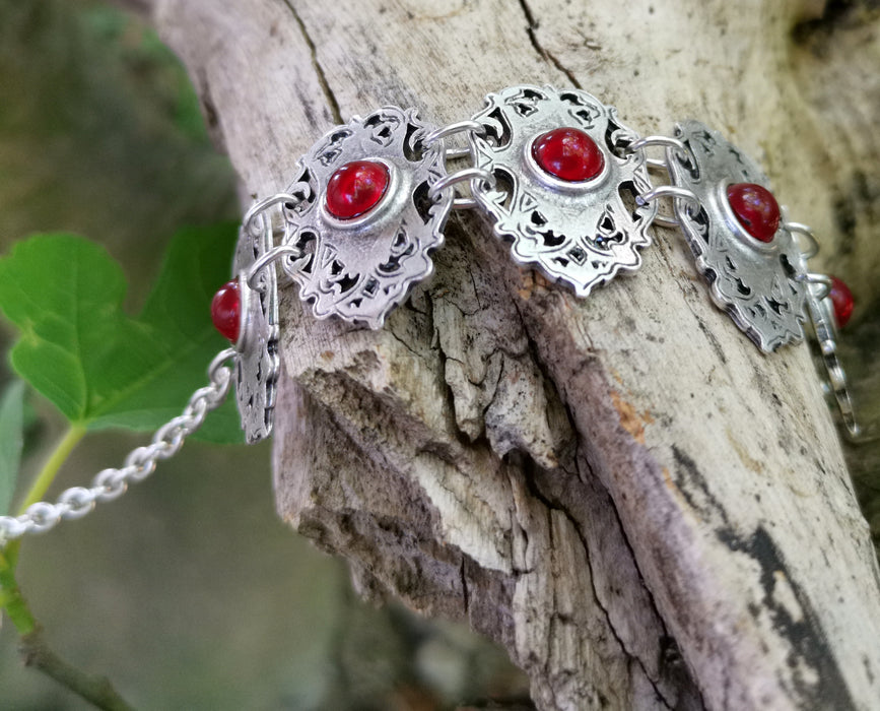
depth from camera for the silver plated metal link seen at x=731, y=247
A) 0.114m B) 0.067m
A)
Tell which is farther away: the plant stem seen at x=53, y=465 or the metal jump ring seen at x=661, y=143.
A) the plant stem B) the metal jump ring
A)
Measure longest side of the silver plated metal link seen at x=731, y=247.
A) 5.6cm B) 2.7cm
B)
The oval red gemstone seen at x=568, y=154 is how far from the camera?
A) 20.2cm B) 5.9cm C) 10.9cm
C)
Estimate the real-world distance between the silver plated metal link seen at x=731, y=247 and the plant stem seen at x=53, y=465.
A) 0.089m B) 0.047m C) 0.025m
A)
